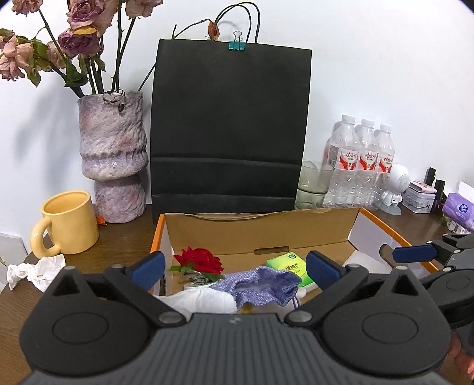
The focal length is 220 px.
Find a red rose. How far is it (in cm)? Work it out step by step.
Pixel: (204, 262)
Endpoints: (195, 270), (203, 248)
Span in the image = √((203 − 195)² + (270 − 248)²) = 23 px
Actual span ≈ 2.6 cm
Distance = focal length × actual span / span in the image = 220 × 2.6 / 23 = 24.9 cm
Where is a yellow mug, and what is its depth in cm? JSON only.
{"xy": [70, 222], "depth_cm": 26.4}
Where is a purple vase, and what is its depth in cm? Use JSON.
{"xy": [112, 151], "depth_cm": 31.5}
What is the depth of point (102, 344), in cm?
4.1
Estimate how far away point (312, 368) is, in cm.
3.8
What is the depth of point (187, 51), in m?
0.288
